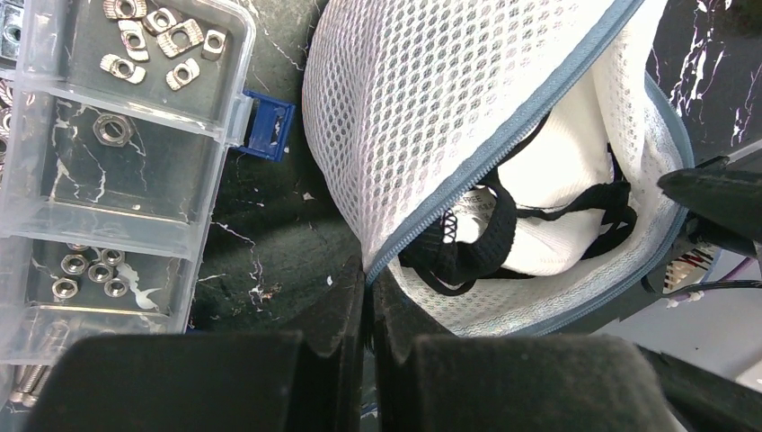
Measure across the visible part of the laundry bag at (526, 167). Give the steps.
True span: about 15.6 cm
Edge pixels: (320, 167), (682, 167)
Span in the image = 682 - 320 = 362 px
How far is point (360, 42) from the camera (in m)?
0.134
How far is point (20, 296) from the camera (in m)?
0.171
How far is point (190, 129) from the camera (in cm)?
14.7
